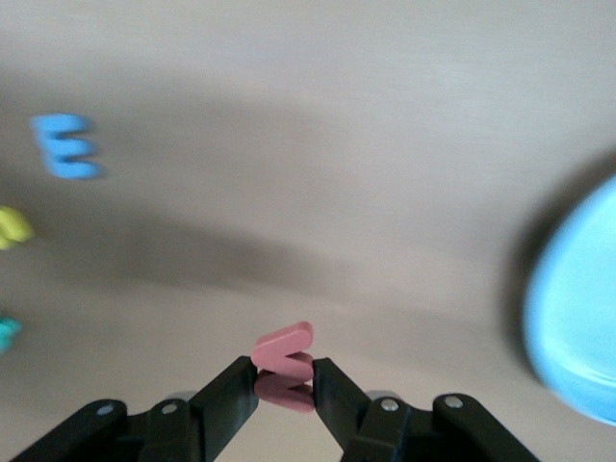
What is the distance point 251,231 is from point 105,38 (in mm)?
136

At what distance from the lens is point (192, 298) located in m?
0.255

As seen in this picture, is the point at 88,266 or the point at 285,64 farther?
the point at 88,266

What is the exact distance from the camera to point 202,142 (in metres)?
0.221

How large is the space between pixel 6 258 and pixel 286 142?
0.206m

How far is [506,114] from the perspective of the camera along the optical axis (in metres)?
0.212

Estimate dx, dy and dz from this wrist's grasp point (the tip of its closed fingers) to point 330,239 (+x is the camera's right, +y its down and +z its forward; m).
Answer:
(0.024, -0.055, 0.075)

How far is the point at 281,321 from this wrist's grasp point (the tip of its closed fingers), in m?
0.096

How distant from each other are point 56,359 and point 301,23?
0.945 ft

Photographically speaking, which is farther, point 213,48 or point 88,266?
point 88,266

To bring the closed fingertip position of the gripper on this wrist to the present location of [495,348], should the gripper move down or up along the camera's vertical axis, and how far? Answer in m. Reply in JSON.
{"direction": "down", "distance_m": 0.022}

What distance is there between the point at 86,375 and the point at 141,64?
228 millimetres

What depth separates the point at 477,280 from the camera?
0.245m

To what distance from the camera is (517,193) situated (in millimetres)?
226

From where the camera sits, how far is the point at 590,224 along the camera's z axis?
0.730ft

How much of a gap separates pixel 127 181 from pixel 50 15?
0.095 meters

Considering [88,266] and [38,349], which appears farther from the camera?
[38,349]

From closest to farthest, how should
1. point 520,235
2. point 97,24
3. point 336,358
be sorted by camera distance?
point 97,24 → point 520,235 → point 336,358

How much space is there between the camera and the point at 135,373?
277 mm

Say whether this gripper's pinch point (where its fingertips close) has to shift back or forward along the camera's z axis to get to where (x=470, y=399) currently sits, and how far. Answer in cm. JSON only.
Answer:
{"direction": "back", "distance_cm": 5.9}

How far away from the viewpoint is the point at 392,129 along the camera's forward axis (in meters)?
0.217

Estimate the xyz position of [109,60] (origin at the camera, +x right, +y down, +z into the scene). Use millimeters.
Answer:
(-113, -97, 208)

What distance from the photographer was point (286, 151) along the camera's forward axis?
22.2 centimetres

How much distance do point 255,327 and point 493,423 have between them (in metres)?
0.187

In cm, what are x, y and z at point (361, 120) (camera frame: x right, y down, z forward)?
(3.0, -6.5, 21.5)

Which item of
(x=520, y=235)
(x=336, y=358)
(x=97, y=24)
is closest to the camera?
(x=97, y=24)

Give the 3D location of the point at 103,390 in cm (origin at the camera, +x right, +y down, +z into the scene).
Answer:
(-15.9, 12.1, 28.4)
